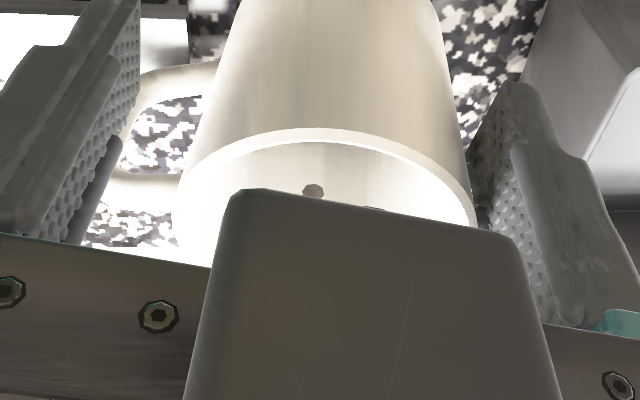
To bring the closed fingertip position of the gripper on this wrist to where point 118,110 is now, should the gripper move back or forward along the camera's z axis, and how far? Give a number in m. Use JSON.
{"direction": "back", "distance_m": 0.019}

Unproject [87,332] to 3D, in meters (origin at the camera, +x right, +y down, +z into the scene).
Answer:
(-0.027, 0.015, 0.065)

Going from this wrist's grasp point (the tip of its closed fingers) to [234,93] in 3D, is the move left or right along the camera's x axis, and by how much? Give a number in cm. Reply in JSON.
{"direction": "left", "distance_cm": 2.1}

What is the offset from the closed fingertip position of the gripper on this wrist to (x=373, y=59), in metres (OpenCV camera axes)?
(0.014, -0.003, -0.014)

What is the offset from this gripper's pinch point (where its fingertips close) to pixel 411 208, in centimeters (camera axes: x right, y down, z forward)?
(3.1, 3.4, 3.2)

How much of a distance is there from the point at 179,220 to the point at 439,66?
3.31 inches

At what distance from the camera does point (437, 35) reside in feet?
0.581

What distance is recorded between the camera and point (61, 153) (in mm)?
98

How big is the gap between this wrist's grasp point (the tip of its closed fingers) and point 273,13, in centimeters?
2.5

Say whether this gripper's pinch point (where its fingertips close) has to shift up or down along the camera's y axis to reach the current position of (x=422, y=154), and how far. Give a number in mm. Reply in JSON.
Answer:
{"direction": "down", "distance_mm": 22}

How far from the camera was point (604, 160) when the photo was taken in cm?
26.7

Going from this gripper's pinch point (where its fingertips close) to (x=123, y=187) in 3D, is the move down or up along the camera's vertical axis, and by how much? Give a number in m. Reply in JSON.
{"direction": "down", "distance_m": 0.028}

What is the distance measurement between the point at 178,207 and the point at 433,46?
0.284ft

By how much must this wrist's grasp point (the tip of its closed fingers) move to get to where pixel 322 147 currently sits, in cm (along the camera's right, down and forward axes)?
(0.1, 1.1, 6.9)

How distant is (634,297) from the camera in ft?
0.338

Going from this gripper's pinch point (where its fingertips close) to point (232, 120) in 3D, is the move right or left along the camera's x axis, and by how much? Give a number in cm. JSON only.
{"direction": "left", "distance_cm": 2.0}

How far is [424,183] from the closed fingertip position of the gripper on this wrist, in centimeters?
5.4

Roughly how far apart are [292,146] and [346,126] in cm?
9.9

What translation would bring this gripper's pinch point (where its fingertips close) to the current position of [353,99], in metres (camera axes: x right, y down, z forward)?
(0.008, 0.009, -0.026)

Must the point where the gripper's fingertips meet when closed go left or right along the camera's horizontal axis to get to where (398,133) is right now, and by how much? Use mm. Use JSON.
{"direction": "right", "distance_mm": 18}
